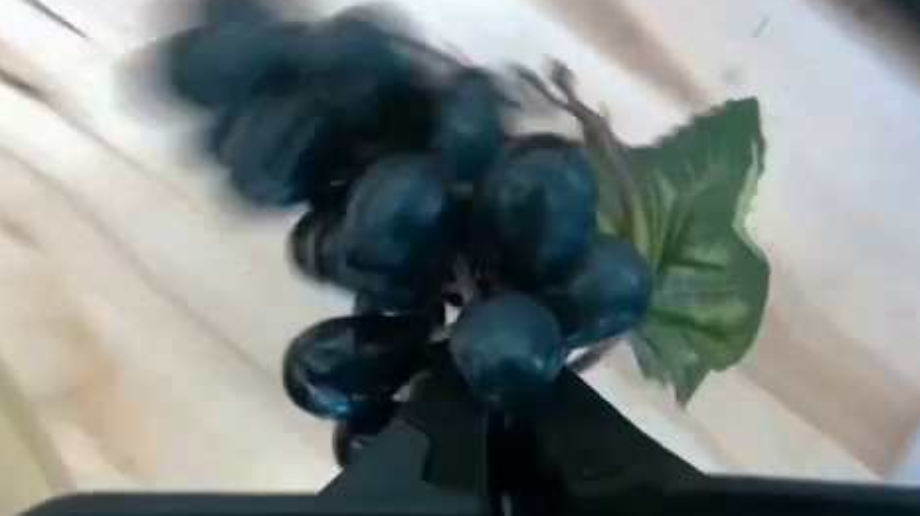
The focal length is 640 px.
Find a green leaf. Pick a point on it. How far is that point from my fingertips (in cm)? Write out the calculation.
Where the fingertips would meet: at (480, 366), depth ~ 10.9 cm
Green leaf: at (679, 182), depth ~ 17.5 cm
Forward = object depth - fingertip depth = 17.5 - 10.9 = 6.6 cm
Right of the fingertips ~ 6.1 cm
Down from the fingertips ~ -3.9 cm
Total distance = sqrt(forward**2 + right**2 + down**2) = sqrt(6.6**2 + 6.1**2 + (-3.9)**2) = 9.8 cm
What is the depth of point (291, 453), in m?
0.19
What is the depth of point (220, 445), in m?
0.19
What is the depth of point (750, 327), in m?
0.18
